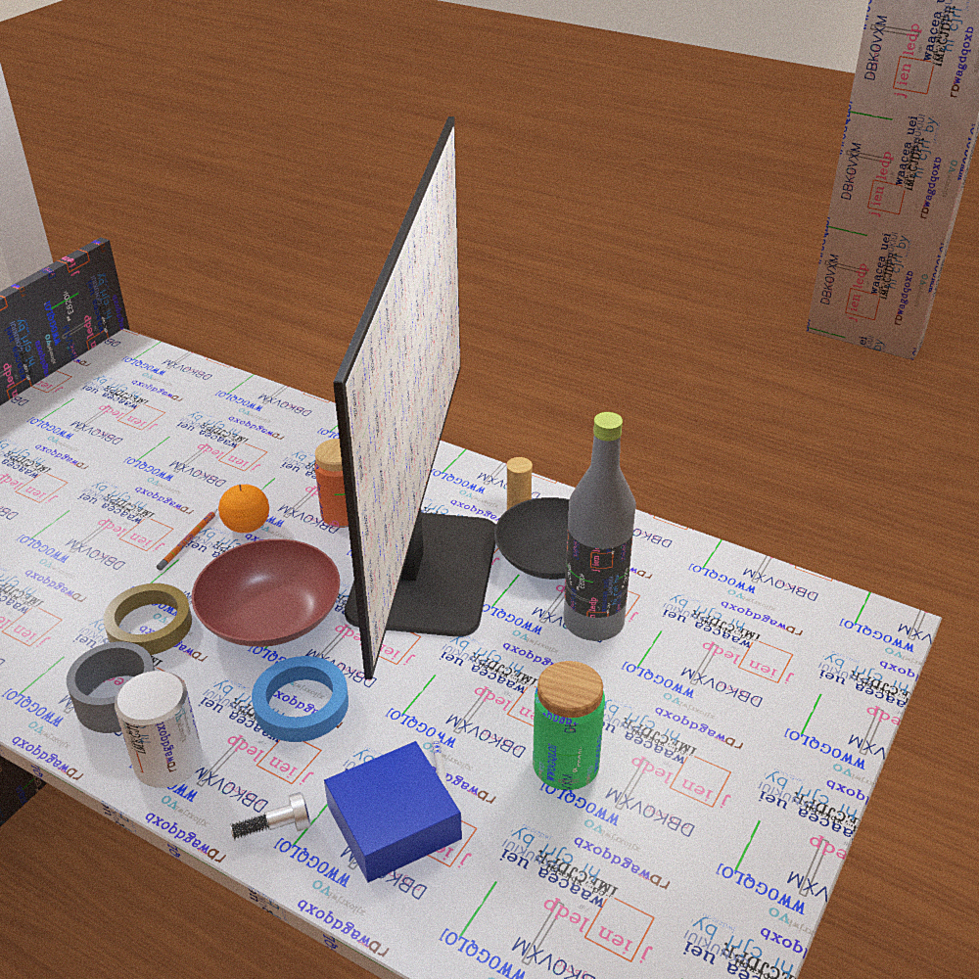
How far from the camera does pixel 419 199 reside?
4.103ft

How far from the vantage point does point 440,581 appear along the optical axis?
148.4 centimetres

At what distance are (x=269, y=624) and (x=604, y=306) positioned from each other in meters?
2.34

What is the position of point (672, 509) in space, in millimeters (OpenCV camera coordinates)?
(441, 48, 2814)

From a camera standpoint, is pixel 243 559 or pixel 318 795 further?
pixel 243 559

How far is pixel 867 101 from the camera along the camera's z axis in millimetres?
2993

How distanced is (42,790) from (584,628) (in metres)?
1.29

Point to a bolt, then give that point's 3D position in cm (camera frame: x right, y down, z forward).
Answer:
[275, 818], at (-21.8, 33.5, 118.6)

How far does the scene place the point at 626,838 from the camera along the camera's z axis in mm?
1197

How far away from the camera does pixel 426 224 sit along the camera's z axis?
1.30 m

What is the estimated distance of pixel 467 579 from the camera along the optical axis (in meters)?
1.49

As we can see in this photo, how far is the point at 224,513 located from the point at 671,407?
1833mm

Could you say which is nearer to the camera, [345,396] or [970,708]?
[345,396]

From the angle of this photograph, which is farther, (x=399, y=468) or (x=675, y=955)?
(x=399, y=468)

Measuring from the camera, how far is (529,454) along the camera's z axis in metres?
2.99

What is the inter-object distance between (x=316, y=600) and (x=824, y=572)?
1.53 m

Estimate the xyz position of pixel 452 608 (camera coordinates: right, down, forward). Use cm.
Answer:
(-4.5, 14.7, 144.5)

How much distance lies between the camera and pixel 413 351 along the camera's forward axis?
1.28 meters
